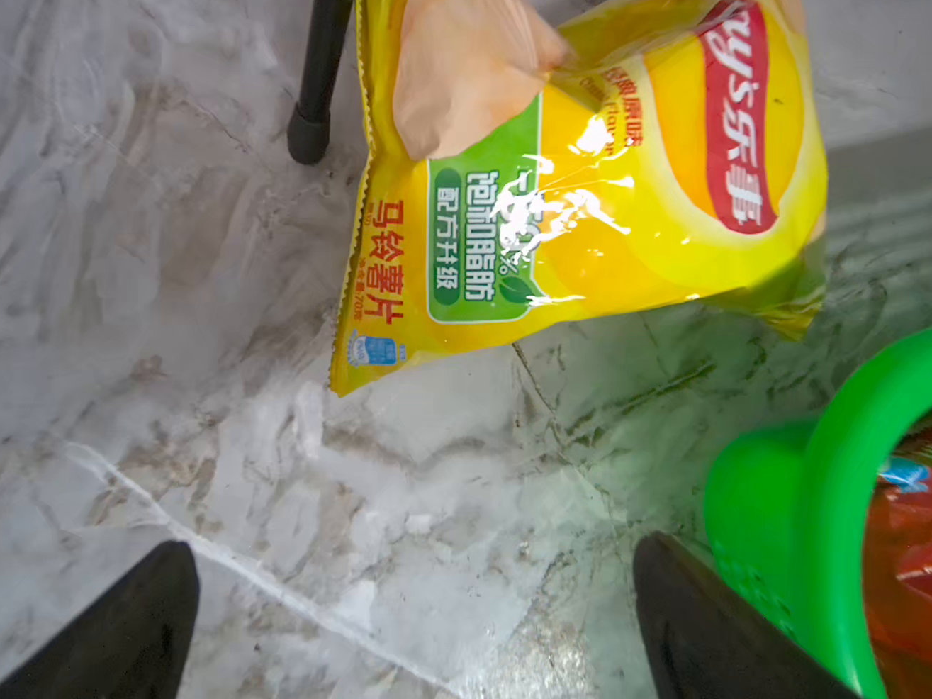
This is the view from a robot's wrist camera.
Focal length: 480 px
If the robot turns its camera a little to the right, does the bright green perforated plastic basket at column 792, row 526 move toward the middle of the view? Yes
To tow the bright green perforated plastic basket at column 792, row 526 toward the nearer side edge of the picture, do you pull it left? No
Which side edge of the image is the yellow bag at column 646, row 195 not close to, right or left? Left
